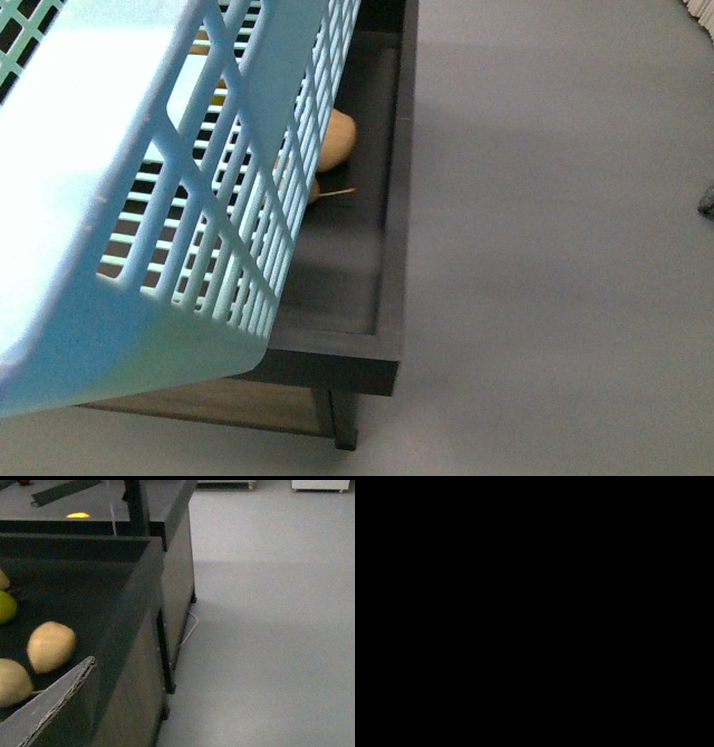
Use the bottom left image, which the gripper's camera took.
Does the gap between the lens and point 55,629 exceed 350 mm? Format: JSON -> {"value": true}
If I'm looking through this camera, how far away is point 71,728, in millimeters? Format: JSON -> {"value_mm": 87}
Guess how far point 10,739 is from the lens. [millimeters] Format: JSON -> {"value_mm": 73}
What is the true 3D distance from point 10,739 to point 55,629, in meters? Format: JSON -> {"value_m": 0.633}
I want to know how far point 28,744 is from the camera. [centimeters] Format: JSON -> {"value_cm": 7.3}
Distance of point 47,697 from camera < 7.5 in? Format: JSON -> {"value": true}
